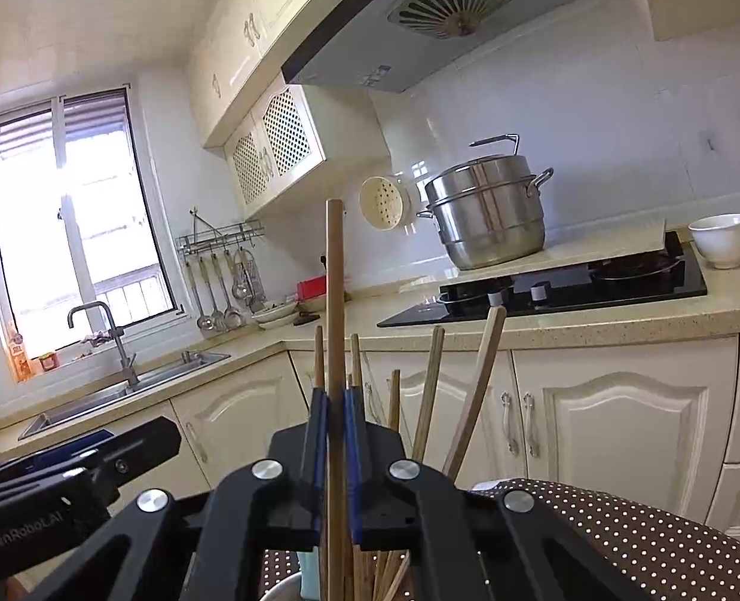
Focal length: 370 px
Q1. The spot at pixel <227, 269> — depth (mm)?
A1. Approx. 1583 mm

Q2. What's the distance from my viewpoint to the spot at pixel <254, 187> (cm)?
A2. Approx. 149.7 cm

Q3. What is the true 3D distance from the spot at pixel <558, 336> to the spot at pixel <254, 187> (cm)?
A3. Approx. 137.6 cm

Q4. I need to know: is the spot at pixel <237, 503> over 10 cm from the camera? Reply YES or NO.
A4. NO

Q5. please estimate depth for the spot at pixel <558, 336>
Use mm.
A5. Approx. 508 mm

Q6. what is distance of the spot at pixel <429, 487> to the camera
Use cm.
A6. Approx. 7.4 cm

